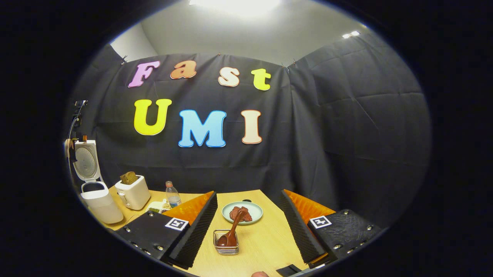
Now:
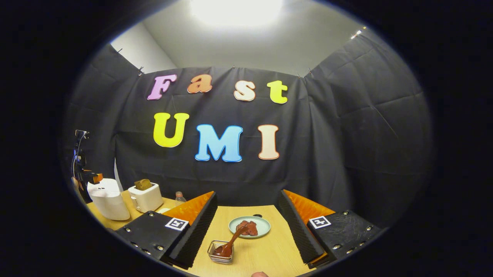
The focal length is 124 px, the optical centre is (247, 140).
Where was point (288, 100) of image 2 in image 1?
[271, 87]
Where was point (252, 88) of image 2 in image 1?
[237, 75]
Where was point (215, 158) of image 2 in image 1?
[199, 144]
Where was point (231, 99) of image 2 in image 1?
[215, 84]
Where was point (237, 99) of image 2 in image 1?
[221, 84]
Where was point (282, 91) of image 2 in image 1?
[266, 79]
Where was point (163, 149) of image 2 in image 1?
[145, 138]
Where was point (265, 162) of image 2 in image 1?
[248, 147]
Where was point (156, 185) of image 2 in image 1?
[142, 177]
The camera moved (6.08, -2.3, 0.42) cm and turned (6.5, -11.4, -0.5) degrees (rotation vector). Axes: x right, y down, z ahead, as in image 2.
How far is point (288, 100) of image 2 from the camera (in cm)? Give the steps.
In image 1: (271, 87)
Lens distortion: too large to triangulate
Depth ~ 108.7 cm
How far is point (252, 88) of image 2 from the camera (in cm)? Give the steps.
In image 1: (237, 75)
Lens distortion: too large to triangulate
Depth ~ 104.9 cm
